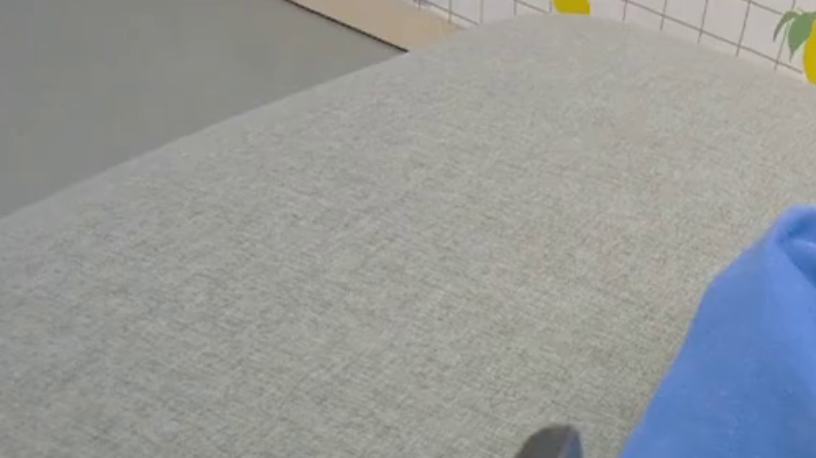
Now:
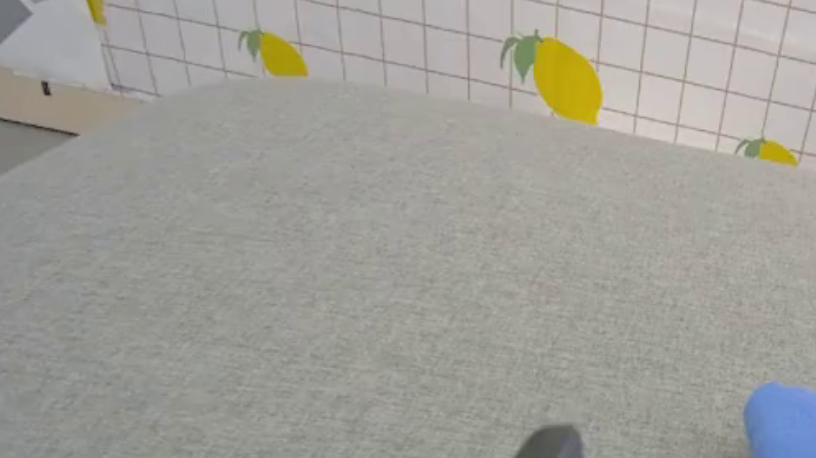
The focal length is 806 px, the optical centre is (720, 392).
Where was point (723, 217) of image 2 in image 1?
out of view
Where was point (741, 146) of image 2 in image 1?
out of view
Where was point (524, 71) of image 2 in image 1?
[795, 47]
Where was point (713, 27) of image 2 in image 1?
out of view
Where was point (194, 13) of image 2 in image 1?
out of view
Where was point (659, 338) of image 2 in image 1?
out of view
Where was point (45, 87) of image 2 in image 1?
out of view
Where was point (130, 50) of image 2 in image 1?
out of view
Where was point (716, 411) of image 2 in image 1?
out of view
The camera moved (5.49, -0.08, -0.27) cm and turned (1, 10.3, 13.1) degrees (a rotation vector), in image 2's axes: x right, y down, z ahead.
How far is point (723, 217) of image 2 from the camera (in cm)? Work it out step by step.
Same point in image 1: out of view, so can't triangulate
Depth by eye: about 35.5 cm
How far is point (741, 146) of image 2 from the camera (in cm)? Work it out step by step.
Same point in image 1: out of view, so can't triangulate
Depth by eye: about 91.6 cm
